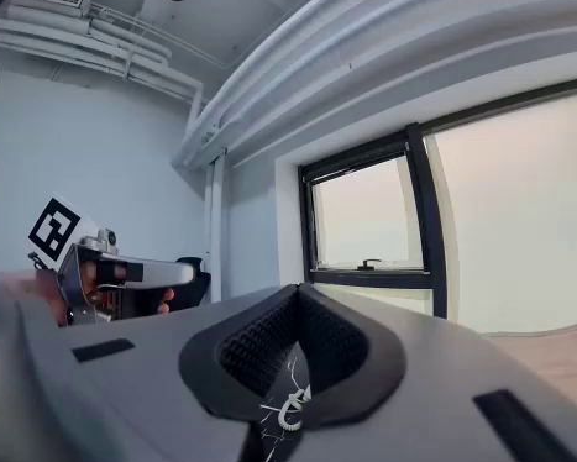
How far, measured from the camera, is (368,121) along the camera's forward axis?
2.764 feet

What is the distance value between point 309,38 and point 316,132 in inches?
21.40

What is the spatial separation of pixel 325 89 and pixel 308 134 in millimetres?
303

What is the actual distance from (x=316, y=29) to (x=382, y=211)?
1.065 meters

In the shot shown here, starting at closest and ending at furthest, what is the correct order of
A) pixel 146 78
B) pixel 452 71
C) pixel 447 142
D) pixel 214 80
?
pixel 452 71
pixel 447 142
pixel 146 78
pixel 214 80

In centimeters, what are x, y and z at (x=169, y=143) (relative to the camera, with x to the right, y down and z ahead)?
(-130.7, -89.3, 171.2)

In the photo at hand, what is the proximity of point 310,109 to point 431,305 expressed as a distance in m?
1.441

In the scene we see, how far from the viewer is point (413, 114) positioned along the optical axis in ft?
2.454

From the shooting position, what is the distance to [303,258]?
1.464 m

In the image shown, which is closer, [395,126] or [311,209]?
[395,126]

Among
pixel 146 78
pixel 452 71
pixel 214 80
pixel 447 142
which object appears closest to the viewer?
pixel 452 71

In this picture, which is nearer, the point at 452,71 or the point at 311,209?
the point at 452,71

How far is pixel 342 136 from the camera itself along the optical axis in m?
1.011

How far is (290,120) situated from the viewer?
3.904ft

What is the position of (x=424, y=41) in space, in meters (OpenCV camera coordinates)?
(0.628, -0.856, 0.461)

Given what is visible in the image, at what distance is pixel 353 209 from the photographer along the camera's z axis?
126.0 centimetres

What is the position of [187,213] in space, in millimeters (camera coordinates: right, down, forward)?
(-1062, -162, 1844)

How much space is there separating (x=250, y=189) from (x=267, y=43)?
1.131 m

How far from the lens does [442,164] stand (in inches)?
32.50

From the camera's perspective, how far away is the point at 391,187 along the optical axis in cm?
106.1

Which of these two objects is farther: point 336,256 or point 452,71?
point 336,256

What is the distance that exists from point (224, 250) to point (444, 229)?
180.7cm

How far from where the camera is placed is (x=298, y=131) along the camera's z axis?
1.157m
